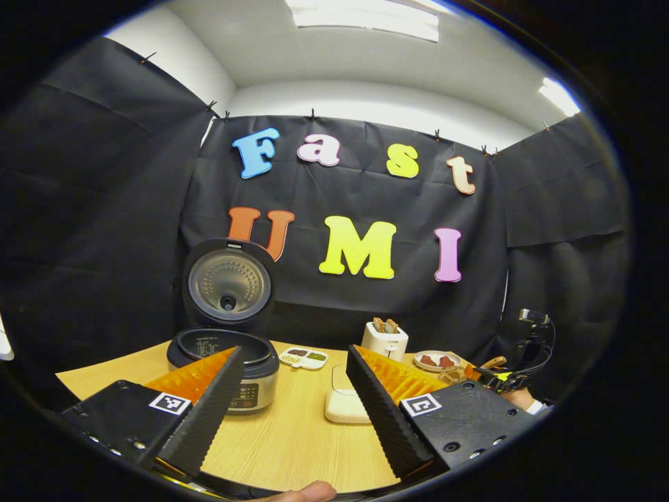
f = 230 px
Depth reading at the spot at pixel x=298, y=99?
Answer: 117.3 cm
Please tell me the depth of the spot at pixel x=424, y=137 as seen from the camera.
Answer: 107.9 cm
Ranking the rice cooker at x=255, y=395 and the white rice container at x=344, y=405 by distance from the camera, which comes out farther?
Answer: the white rice container
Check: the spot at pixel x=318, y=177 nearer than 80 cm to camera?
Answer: no
